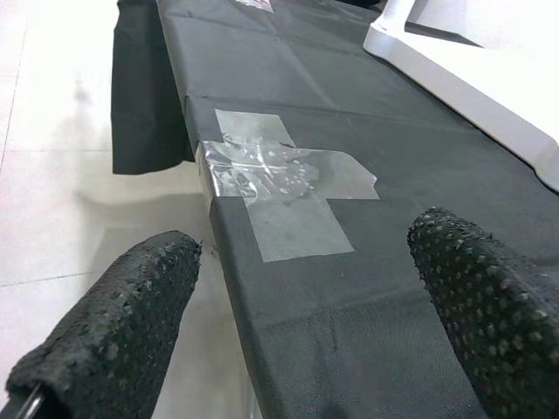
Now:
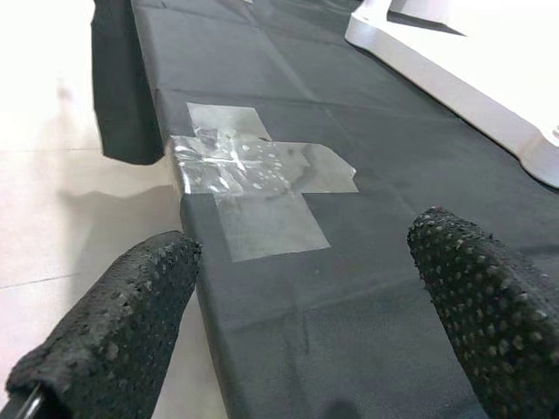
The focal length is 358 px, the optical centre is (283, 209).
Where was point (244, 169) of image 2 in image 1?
[270, 174]
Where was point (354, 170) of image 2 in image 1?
[374, 178]
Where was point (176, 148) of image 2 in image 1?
[207, 153]
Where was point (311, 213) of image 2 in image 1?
[335, 218]
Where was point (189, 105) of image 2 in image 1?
[217, 111]
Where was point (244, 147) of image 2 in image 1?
[271, 153]
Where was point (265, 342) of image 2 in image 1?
[295, 339]
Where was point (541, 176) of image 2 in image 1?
[557, 187]
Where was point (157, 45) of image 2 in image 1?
[185, 53]
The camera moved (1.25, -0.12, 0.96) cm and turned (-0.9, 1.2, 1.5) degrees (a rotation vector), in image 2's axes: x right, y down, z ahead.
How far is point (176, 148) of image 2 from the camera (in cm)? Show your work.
Same point in image 1: (207, 153)
Lens distortion: small
With the camera's turn undone = (207, 153) rotated by (0.9, -1.2, -1.5) degrees = (197, 149)
Shift in x = 197 - 176 = 21 px
Pixels from centre = 197 - 283 = -86 px
Depth = (focal length · move right - pixels from centre · move ahead) / shift = (358 · 1.25 - (-86) · 0.96) / 21 = (447.5 - (-82.56)) / 21 = 530.06 / 21 = 25.2 cm
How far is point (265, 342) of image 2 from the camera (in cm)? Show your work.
Same point in image 1: (295, 339)
Lens distortion: small
With the camera's turn undone = (295, 339) rotated by (0.9, -1.2, -1.5) degrees = (291, 332)
Shift in x = 291 - 265 = 26 px
Pixels from centre = 291 - 283 = 8 px
Depth = (focal length · move right - pixels from centre · move ahead) / shift = (358 · 1.25 - 8 · 0.96) / 26 = (447.5 - 7.68) / 26 = 439.82 / 26 = 16.9 cm
